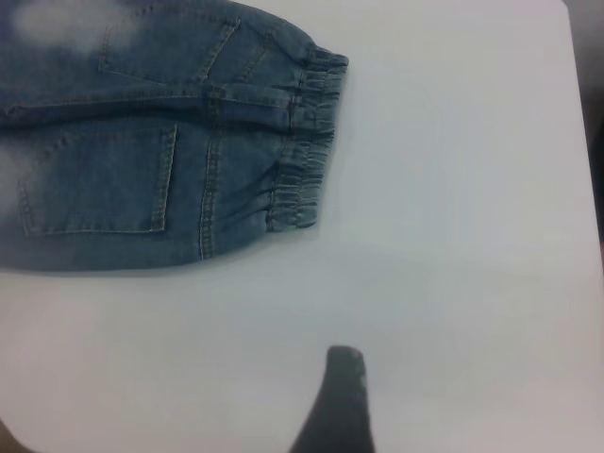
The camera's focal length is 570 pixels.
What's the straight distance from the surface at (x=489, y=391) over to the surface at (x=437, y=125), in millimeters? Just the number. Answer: 245
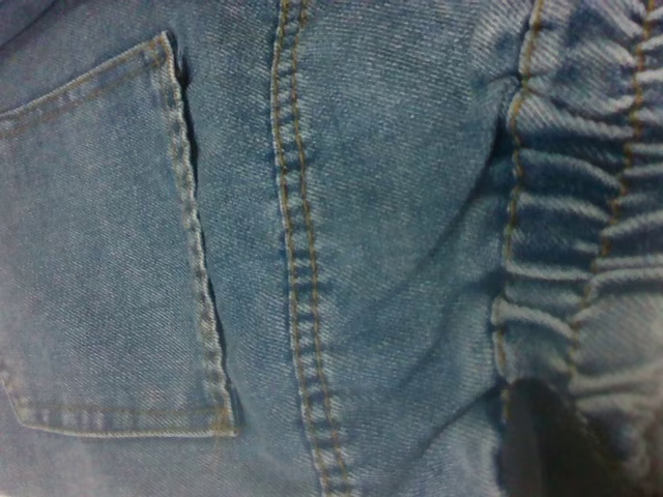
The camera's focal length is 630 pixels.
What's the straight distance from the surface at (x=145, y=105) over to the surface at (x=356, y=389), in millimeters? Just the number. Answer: 99
